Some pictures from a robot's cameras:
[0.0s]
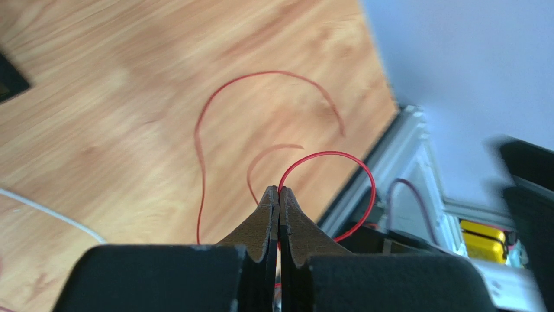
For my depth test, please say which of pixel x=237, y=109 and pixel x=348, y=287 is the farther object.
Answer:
Pixel x=237, y=109.
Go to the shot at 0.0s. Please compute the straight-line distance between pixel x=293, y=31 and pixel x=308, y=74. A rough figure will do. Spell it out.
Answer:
Six centimetres.
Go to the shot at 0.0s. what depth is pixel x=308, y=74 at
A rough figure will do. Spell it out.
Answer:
Thirty-eight centimetres.
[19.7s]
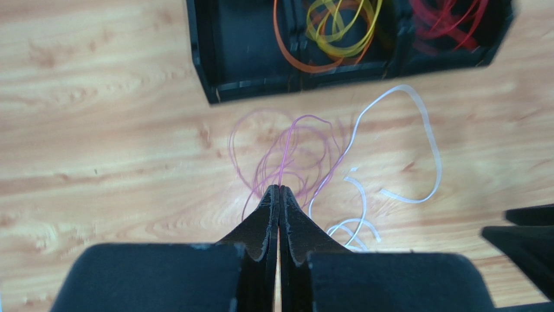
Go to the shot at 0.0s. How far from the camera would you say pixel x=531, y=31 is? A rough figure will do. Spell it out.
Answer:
Thirty-seven centimetres.
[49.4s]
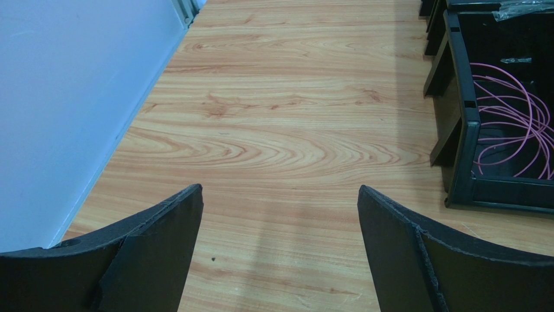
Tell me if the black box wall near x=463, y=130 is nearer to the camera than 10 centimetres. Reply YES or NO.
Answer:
NO.
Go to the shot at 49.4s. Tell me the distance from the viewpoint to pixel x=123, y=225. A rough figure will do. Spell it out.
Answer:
Nine centimetres.
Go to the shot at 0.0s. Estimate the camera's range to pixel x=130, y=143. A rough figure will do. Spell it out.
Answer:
Twenty-five centimetres.
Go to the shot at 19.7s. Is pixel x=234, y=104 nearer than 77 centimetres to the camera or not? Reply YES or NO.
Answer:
YES.
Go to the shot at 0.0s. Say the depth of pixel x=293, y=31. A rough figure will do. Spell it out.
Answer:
Thirty-six centimetres.
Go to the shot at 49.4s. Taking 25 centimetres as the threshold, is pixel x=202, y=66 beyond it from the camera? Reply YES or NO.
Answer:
YES.
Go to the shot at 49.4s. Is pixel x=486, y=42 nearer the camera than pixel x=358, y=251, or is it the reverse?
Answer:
Pixel x=358, y=251.
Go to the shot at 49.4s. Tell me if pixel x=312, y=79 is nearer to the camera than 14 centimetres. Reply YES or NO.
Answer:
NO.
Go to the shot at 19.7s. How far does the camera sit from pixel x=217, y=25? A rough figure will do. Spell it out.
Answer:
Thirty-nine centimetres.
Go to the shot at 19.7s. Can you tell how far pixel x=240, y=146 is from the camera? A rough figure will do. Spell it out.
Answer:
Thirty-nine centimetres.
